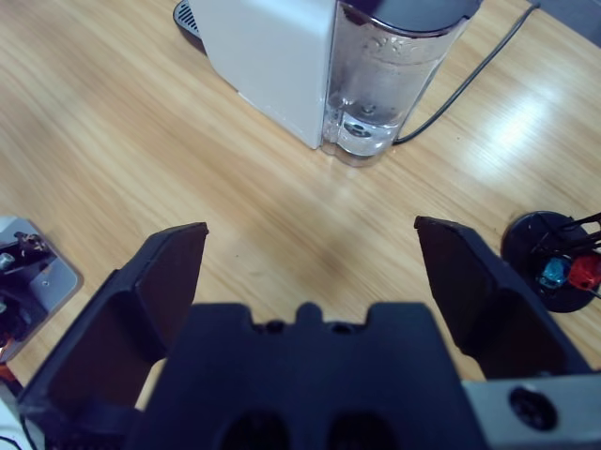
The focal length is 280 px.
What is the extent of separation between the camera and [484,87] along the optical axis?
0.366m

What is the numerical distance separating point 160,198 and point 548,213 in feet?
1.443

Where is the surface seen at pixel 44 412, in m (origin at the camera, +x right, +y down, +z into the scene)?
(-0.047, 0.031, 0.047)

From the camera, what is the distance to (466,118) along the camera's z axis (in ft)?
1.160

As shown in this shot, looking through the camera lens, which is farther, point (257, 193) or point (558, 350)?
point (257, 193)

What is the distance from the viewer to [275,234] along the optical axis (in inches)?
12.12

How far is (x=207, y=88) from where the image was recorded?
0.356 meters

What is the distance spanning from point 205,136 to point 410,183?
253mm

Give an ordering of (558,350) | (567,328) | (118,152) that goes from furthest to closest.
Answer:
1. (118,152)
2. (567,328)
3. (558,350)

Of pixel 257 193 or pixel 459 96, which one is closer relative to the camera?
pixel 257 193

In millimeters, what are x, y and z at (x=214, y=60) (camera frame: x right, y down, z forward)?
(-113, -214, 334)

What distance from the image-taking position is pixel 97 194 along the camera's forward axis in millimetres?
315

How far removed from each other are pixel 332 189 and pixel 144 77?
0.945ft

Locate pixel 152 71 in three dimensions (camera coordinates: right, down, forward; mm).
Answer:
(-204, -218, 361)

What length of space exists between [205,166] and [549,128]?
0.437 meters

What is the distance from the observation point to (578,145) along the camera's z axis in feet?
1.140

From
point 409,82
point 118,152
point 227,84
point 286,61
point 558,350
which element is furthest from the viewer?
point 227,84

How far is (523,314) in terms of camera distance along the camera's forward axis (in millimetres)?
69

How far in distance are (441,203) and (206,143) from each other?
0.287m

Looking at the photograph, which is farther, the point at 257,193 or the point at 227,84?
the point at 227,84

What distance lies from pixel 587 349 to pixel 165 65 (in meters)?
0.598

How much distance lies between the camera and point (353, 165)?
0.330 metres

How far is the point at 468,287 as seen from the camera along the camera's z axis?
85 millimetres
